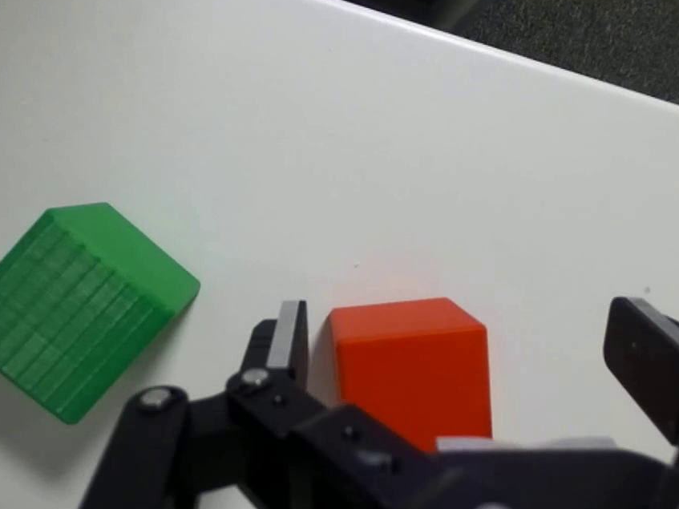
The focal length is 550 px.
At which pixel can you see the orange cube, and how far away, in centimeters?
(414, 373), 17.5 centimeters

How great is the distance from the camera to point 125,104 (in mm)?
208

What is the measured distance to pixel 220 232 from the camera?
0.216m

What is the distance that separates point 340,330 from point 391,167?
0.234ft

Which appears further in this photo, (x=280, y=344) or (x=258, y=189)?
(x=258, y=189)

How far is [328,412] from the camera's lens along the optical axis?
0.097 m

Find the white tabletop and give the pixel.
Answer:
(482,187)

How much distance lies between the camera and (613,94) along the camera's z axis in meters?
0.221

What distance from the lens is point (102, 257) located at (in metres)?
0.165

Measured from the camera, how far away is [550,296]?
0.750ft

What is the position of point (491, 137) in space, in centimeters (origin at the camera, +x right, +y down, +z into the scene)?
(6.1, -4.7, 21.9)

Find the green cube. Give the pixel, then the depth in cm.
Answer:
(69,309), 16.5 cm

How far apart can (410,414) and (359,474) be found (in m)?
0.100

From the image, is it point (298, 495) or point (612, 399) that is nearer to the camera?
point (298, 495)

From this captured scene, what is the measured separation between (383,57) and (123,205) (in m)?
0.116

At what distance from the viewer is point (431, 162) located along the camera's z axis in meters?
0.219

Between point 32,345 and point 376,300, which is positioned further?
point 376,300

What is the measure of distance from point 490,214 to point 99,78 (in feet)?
0.526

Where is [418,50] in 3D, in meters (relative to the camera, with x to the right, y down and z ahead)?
(0.031, -0.080, 0.214)

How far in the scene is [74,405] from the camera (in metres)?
0.169
